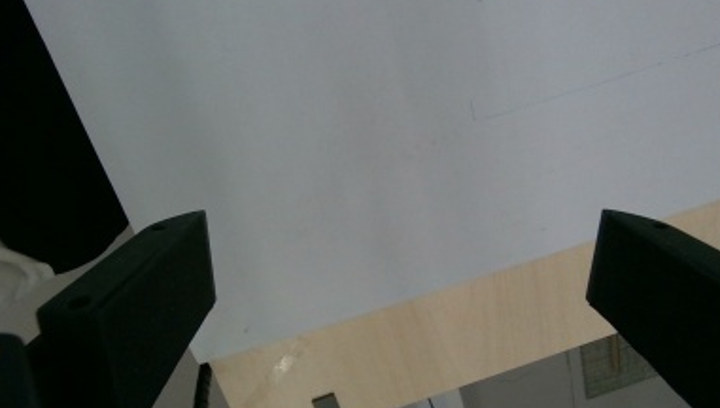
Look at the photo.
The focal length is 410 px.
Give the depth of the surface at (295,87) relative to the camera.
A: 157 millimeters B: 311 millimeters
B
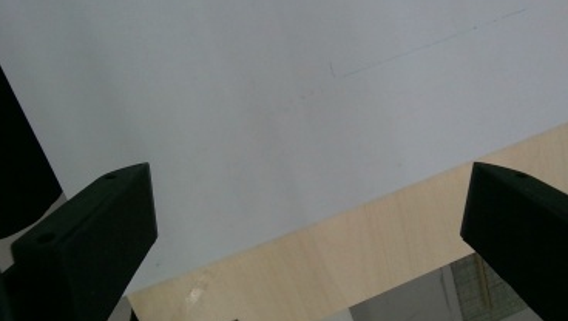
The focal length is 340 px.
Give the depth of the surface at (479,275) relative to the camera.
A: 782 millimeters B: 1462 millimeters C: 2733 millimeters
B
